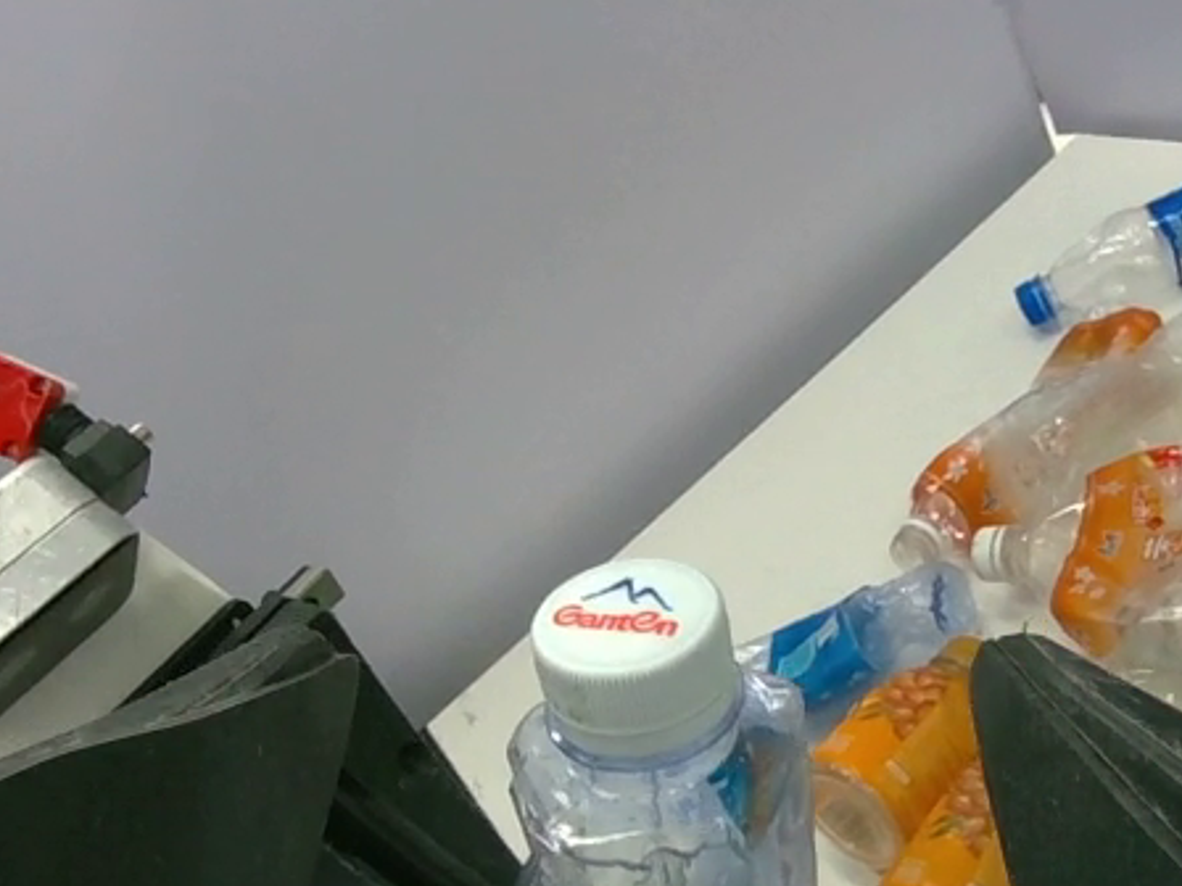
(1) A bar sliding in from the left side of the image would reach which one last, the blue cap at 1035,296 or the white cap at 637,671? Format: JSON
Solution: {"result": "the blue cap"}
(2) If this image had been mistakenly mirrored left-to-right, on which side of the white cap at 637,671 would the blue cap at 1035,296 appear, right or left? Format: JSON
Solution: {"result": "left"}
(3) In a y-up frame laid over the photo, is the y component of the offset vector from the blue cap at 1035,296 toward the white cap at 637,671 positive or negative? Format: JSON
Solution: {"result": "negative"}
